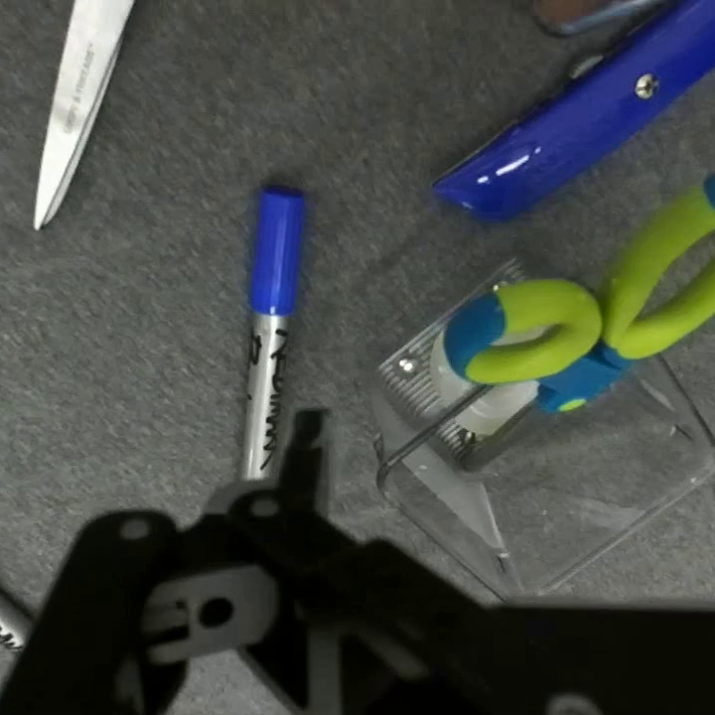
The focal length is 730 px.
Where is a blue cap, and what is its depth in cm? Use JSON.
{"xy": [276, 253], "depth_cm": 26.0}
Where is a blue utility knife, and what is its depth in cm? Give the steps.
Pixel: (607, 110)
Opposite edges: (586, 72), (635, 133)
Apparent size = sqrt((635 - 586)^2 + (133 - 72)^2) = 78 px
Physical size: about 3.0 cm
Depth = focal length * physical size / apparent size = 730 * 3.0 / 78 = 28.1 cm
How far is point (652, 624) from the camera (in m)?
0.093
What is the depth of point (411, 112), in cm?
26.1
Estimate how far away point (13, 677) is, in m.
0.081
